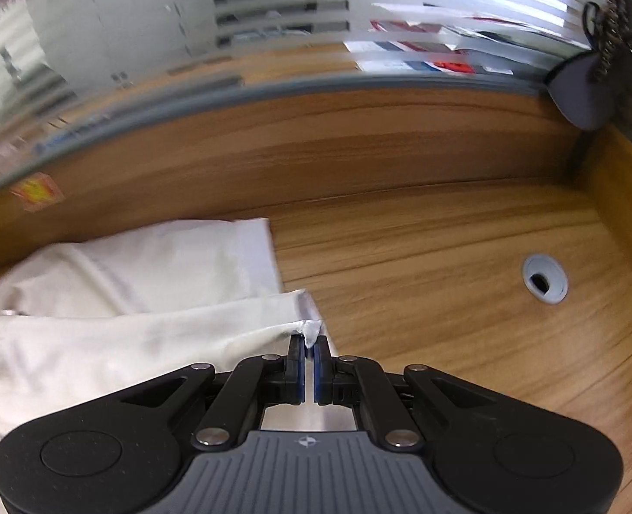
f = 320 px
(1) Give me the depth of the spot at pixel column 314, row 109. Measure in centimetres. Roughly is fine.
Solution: Roughly 24 centimetres from the viewpoint.
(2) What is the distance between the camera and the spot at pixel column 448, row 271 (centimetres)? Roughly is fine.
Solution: Its depth is about 27 centimetres.
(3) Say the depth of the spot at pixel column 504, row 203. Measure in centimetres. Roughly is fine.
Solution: About 31 centimetres.
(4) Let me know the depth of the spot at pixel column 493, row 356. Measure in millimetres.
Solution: It's 219 millimetres away.
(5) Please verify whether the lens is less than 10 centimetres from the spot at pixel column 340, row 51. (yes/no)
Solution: no
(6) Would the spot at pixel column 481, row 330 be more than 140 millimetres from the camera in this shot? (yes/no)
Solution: yes
